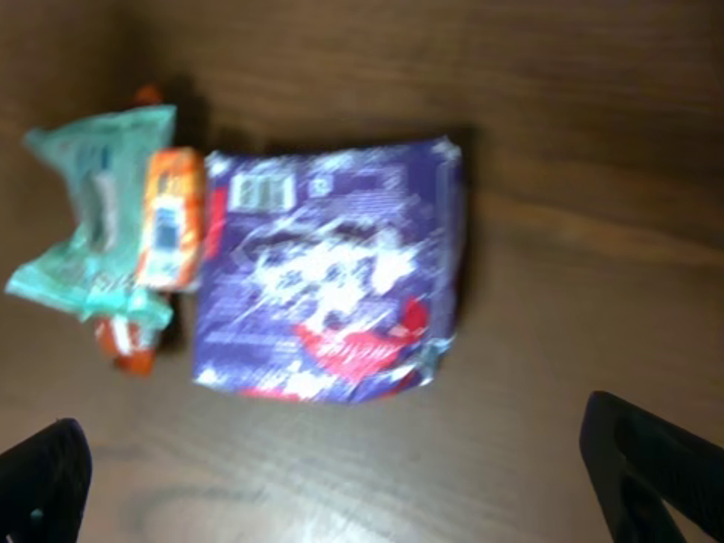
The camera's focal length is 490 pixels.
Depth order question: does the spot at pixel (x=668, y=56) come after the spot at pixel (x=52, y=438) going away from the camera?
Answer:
yes
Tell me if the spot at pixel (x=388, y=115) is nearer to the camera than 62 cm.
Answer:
yes
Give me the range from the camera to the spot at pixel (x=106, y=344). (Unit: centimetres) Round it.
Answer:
29
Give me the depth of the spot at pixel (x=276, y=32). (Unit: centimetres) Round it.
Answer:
30
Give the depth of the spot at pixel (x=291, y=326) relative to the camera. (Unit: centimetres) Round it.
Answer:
22
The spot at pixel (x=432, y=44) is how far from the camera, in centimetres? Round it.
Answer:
28
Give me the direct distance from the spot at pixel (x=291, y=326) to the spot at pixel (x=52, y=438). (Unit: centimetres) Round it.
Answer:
14
